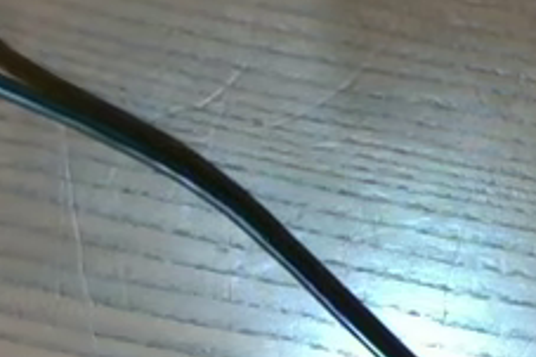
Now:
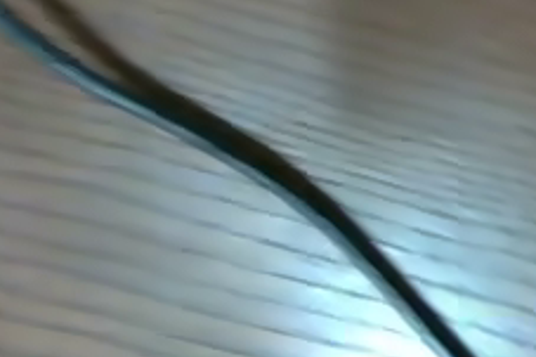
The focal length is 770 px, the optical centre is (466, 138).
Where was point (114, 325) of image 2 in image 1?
[32, 325]
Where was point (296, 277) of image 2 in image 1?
[210, 267]
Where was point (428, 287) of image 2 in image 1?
[340, 269]
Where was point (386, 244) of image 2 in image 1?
[296, 228]
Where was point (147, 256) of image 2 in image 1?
[55, 253]
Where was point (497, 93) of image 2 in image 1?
[396, 67]
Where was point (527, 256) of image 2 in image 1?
[443, 233]
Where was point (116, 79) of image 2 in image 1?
[7, 72]
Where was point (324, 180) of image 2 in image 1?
[228, 166]
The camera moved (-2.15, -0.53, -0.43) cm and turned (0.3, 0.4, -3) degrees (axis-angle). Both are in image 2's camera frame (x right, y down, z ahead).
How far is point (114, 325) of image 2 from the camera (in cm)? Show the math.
In image 1: (32, 325)
Lens distortion: small
With the camera's turn undone = (32, 325) rotated by (-0.3, -0.4, 3) degrees = (15, 307)
Shift in x = 15 − 114 = -99 px
Pixels from centre = 15 − 466 = -451 px
Depth = (focal length × move right − pixels from centre × move ahead) ÷ shift = (770 × (-2.15) − (-451) × (-0.43)) ÷ (-99) = (-1655.5 − 193.93) ÷ (-99) = -1849.43 ÷ (-99) = 18.7 cm
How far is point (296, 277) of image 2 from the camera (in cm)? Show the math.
In image 1: (210, 267)
Lens distortion: small
With the camera's turn undone = (210, 267) rotated by (-0.3, -0.4, 3) degrees = (197, 258)
Shift in x = 197 − 296 = -99 px
Pixels from centre = 197 − 466 = -269 px
Depth = (focal length × move right − pixels from centre × move ahead) ÷ shift = (770 × (-2.15) − (-269) × (-0.43)) ÷ (-99) = (-1655.5 − 115.67) ÷ (-99) = -1771.17 ÷ (-99) = 17.9 cm
